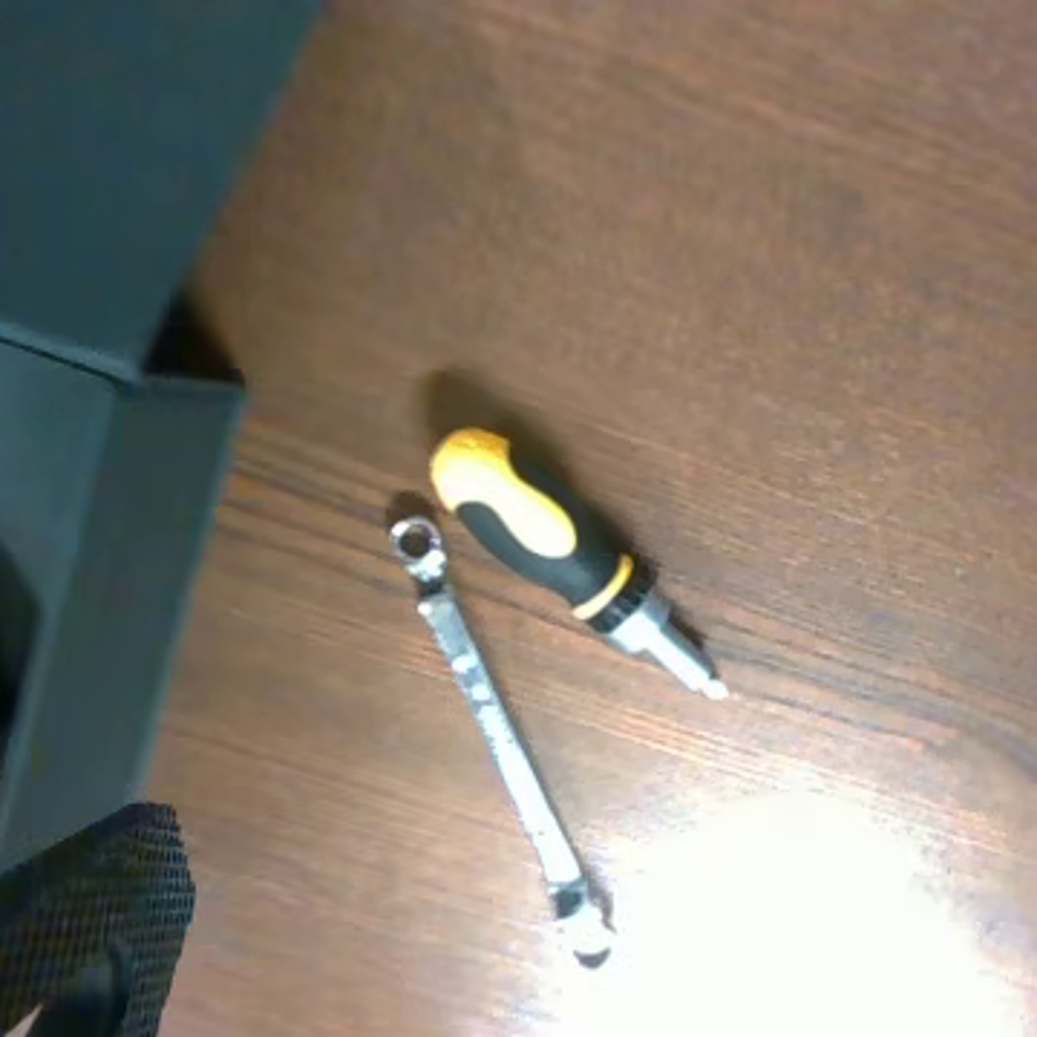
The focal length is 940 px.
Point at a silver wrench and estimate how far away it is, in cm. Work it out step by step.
Pixel: (416, 537)
Edges: (407, 520), (599, 964)
Apparent size = √((599 − 407)² + (964 − 520)²) = 484 px
True size ≈ 16.9 cm
Distance = focal length × true size ÷ apparent size = 940 × 16.9 ÷ 484 = 32.8 cm
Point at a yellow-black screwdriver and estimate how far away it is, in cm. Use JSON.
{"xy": [519, 508], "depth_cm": 27.1}
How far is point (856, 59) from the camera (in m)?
0.291
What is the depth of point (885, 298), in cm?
30.2
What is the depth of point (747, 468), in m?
0.306
